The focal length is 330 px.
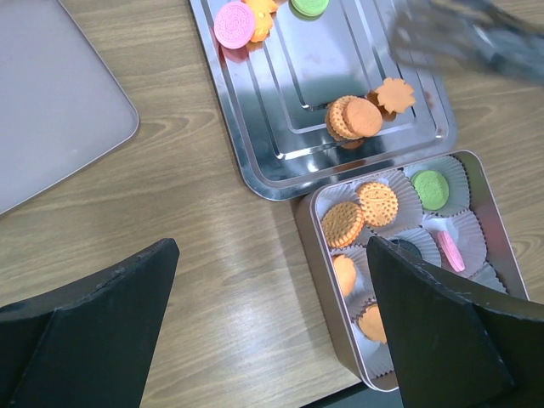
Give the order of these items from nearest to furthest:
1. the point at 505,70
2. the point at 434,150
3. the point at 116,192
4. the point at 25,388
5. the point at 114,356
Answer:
the point at 25,388 → the point at 114,356 → the point at 116,192 → the point at 434,150 → the point at 505,70

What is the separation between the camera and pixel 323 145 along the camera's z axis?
1.183 feet

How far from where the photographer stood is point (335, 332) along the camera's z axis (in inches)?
12.51

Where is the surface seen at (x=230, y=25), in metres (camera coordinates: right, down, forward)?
(-0.045, -0.186, 0.337)

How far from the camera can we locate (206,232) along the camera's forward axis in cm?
32.4

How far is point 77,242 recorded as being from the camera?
0.30m

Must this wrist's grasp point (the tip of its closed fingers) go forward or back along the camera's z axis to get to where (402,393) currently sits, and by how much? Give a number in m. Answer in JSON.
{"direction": "back", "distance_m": 0.038}

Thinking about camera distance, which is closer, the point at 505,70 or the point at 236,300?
the point at 236,300

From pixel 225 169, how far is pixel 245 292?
12.4 cm

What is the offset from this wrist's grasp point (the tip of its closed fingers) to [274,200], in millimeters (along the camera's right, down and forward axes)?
(1, -24, 182)

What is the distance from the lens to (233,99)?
1.126 feet

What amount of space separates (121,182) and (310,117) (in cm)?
20.4

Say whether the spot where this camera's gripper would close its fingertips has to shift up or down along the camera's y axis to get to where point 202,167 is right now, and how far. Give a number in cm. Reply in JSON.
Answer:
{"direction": "up", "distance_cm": 5.7}

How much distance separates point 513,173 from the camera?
1.344ft

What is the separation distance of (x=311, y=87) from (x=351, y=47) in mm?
74

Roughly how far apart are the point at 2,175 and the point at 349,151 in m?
0.33

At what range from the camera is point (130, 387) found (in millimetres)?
103

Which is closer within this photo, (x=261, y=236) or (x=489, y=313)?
(x=489, y=313)

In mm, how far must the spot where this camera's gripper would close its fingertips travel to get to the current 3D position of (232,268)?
185

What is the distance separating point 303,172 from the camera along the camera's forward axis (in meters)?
0.35

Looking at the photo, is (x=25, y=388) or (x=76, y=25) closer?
(x=25, y=388)

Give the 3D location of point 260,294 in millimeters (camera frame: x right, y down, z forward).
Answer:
(-14, 87, 328)

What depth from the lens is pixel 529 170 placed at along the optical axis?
0.42 m

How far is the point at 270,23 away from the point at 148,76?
14.0cm

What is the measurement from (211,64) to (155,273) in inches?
10.78

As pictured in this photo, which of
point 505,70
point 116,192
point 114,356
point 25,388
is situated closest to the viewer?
point 25,388

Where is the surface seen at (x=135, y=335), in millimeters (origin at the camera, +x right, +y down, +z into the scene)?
(-45, 41, 106)
